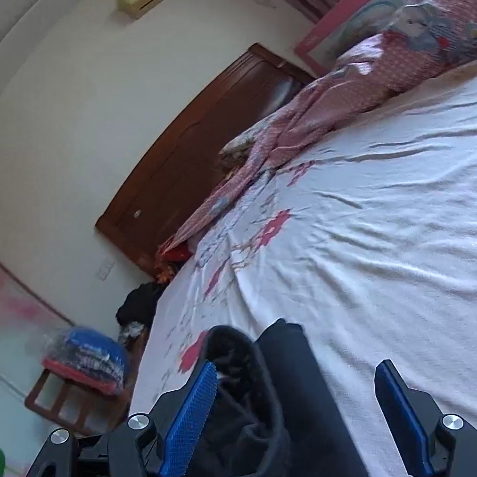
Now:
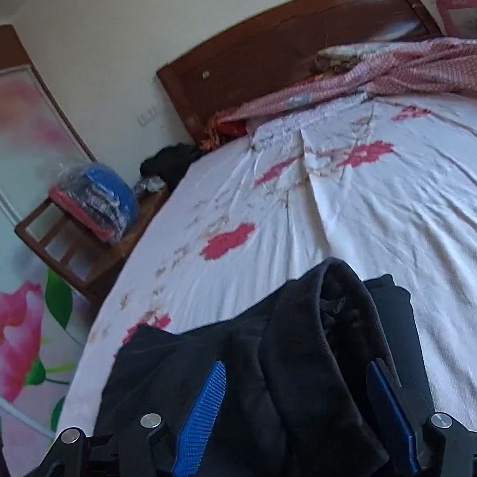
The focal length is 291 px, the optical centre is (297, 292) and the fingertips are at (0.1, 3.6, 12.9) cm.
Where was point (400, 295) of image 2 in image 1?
[290, 330]
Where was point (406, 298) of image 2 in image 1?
[297, 330]
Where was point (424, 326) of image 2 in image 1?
[327, 342]
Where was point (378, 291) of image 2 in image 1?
[272, 334]
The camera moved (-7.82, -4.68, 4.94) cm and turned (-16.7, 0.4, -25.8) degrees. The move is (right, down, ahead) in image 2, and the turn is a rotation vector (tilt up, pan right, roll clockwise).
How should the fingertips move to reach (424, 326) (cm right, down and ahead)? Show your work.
Match in image 1: (327, 342)
Lens distortion: too large to triangulate
Depth by eye: about 20.5 cm
Right of the camera: about 9.7 cm
Down from the camera: about 2.6 cm
Offset = (right, down, depth) - fingertips = (9.7, 2.6, 20.5) - (0.1, 3.6, 12.9) = (9.6, -1.0, 7.6) cm
Between the fingers? no
